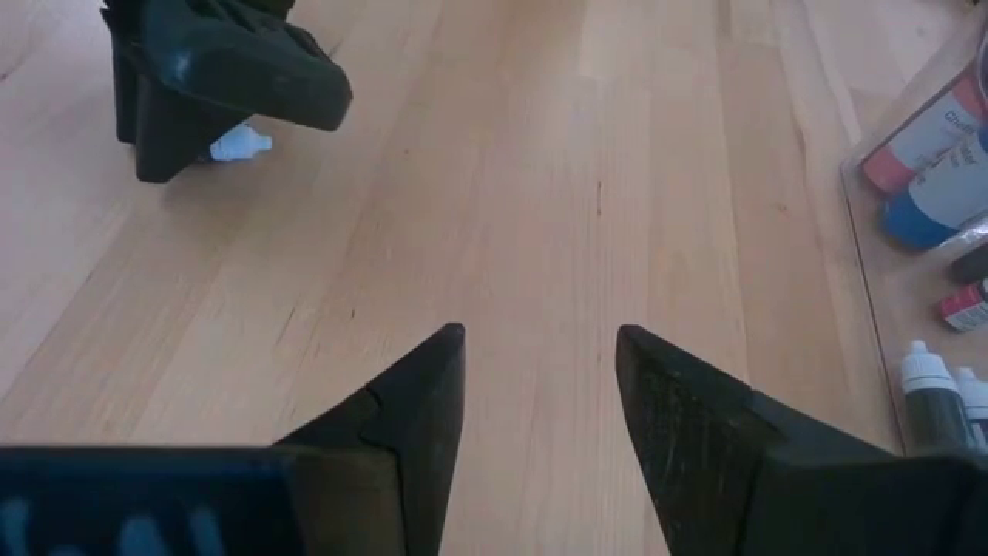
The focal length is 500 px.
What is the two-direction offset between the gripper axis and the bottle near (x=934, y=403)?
Go 171 mm right and 64 mm down.

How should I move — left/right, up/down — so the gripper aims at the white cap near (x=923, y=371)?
Roughly 171 mm right and 54 mm down.

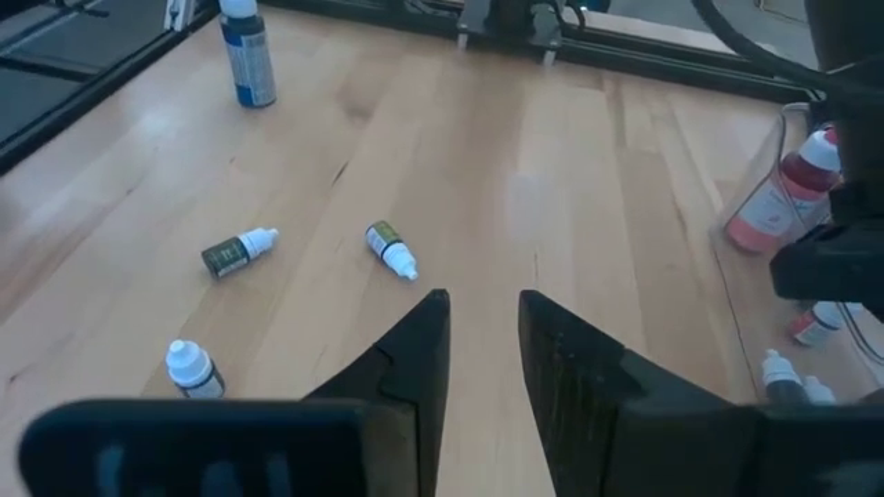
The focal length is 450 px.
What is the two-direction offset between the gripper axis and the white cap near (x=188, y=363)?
Go 127 mm left and 66 mm down.

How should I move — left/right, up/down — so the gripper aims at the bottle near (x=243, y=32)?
Roughly 171 mm left and 94 mm up.

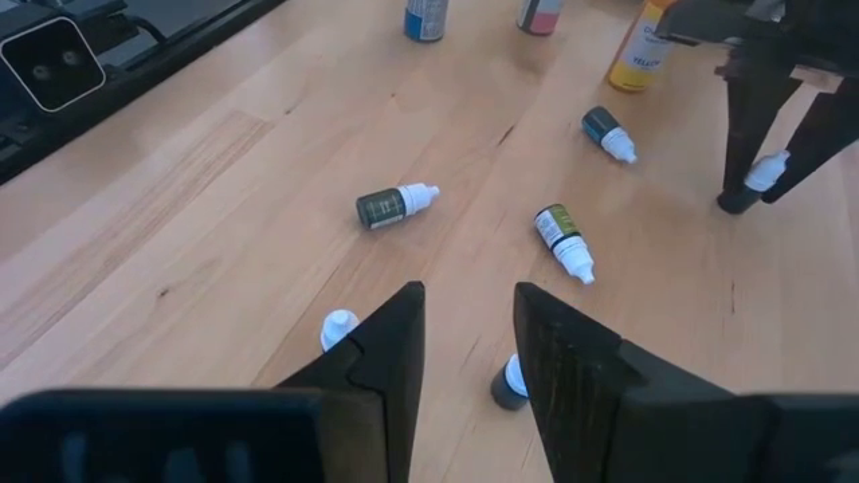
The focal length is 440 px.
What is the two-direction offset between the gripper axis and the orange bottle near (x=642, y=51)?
Go 152 mm right and 76 mm up.

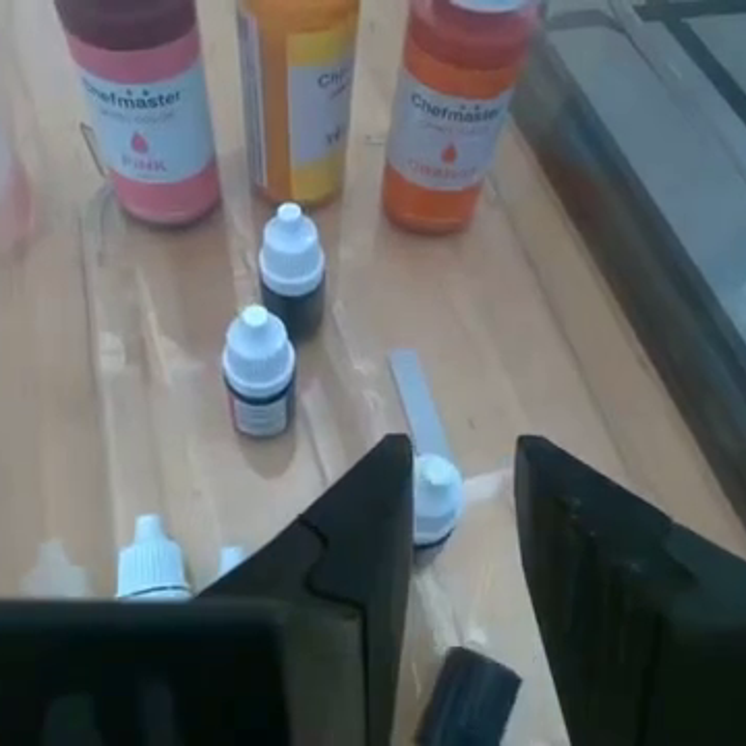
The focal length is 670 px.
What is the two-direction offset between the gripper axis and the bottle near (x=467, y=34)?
Go 7 mm right and 77 mm up.

